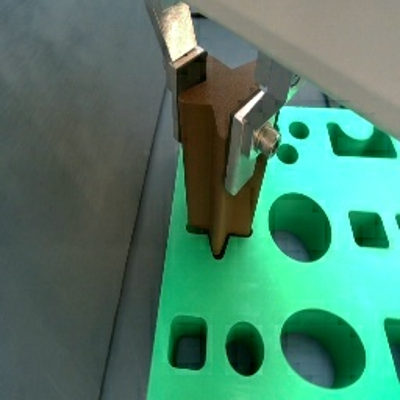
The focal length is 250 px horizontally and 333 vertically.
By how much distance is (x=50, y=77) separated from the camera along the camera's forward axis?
0.24 meters

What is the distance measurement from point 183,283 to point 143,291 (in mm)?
68

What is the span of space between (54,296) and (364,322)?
23.4 cm

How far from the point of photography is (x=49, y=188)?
210 millimetres

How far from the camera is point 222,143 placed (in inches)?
4.82

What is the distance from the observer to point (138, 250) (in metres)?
0.26

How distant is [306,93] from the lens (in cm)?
36.3

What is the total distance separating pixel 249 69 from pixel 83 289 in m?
0.18

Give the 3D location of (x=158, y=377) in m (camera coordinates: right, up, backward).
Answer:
(-0.025, -0.089, -0.163)

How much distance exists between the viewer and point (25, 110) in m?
0.21

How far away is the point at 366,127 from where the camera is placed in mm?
258

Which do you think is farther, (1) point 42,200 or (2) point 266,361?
(1) point 42,200

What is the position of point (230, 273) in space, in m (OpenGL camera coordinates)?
(0.028, -0.043, -0.193)

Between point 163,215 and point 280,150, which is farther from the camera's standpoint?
point 163,215

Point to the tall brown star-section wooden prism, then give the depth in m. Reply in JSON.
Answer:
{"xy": [215, 164], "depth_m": 0.138}

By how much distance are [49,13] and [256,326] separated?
0.30m

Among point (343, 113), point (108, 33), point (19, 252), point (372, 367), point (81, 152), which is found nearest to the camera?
point (372, 367)

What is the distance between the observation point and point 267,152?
0.11m
